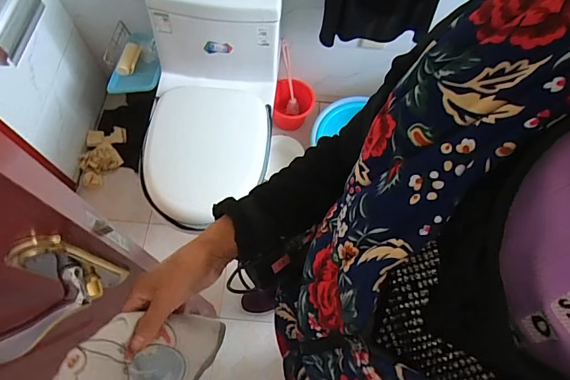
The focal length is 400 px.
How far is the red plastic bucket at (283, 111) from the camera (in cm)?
154.1
